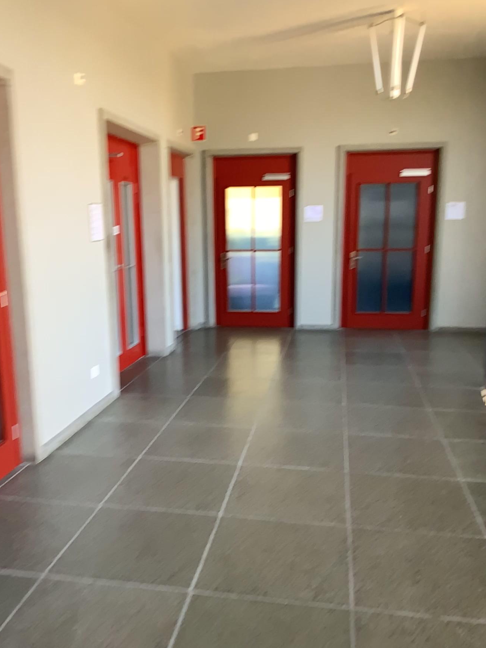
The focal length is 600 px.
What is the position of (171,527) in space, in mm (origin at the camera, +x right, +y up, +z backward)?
(-373, -1056, -3079)

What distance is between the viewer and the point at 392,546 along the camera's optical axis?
292cm

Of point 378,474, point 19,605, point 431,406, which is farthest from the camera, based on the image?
point 431,406

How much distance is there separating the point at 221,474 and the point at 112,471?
0.69 meters

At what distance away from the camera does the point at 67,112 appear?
4.28 metres

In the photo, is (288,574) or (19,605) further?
(288,574)

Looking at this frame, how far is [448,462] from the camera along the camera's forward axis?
12.7 ft

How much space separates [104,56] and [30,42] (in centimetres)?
125

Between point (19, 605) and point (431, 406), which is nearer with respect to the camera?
point (19, 605)

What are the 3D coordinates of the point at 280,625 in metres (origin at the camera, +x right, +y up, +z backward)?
(0.15, -1.19, -2.36)

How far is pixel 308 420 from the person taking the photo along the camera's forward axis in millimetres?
4622

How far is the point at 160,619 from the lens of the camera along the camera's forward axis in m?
2.38

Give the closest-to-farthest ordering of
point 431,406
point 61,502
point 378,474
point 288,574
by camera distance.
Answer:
1. point 288,574
2. point 61,502
3. point 378,474
4. point 431,406

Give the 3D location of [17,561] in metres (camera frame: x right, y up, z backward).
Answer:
(-1.06, -1.11, -2.77)

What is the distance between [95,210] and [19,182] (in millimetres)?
1292

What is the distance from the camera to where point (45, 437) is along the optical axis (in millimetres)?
4021

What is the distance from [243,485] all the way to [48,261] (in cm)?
200

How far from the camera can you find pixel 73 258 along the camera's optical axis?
14.6 ft

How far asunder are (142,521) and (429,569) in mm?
1440

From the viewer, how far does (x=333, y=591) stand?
2.57 metres

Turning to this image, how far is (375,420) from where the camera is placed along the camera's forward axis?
4.61 m

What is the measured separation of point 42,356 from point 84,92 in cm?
210
